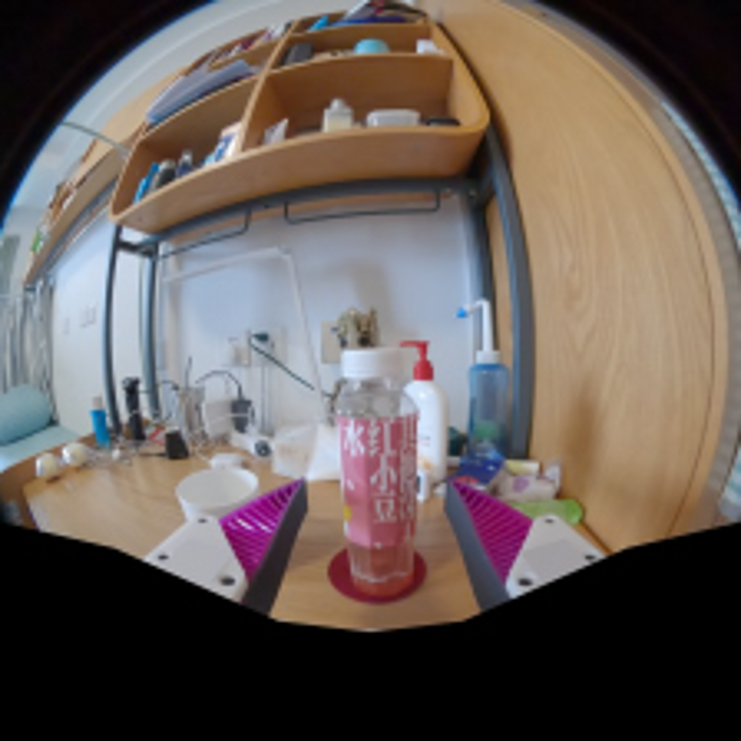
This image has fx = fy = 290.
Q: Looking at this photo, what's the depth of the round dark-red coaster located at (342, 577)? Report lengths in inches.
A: 8.0
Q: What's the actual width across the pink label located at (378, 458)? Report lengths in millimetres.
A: 46
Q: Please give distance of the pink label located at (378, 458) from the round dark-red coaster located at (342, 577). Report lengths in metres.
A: 0.140
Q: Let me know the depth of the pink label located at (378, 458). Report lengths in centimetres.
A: 16.3
